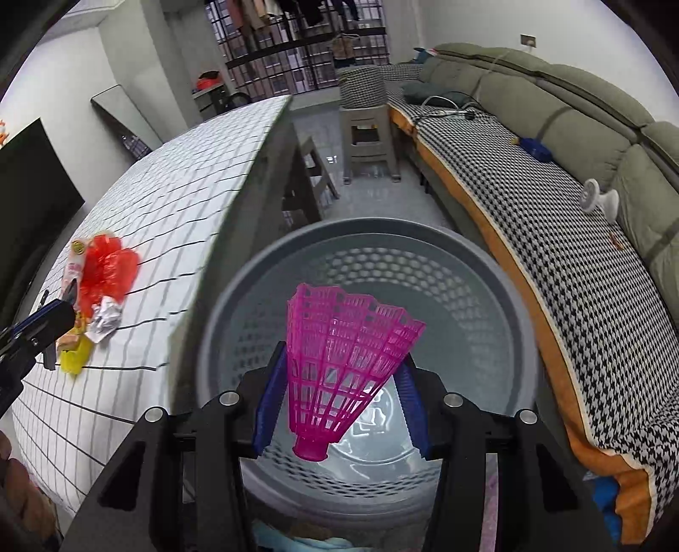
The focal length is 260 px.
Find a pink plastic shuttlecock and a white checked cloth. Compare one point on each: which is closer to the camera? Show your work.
Pink plastic shuttlecock: at (347, 342), depth ≈ 9.9 cm
White checked cloth: at (168, 207), depth ≈ 33.2 cm
Compare the depths: 9.9 < 33.2
Closer: pink plastic shuttlecock
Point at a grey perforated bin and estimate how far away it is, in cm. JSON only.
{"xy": [350, 495], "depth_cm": 14.5}
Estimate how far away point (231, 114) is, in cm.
74.5
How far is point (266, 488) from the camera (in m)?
0.120
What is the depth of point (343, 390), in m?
0.098
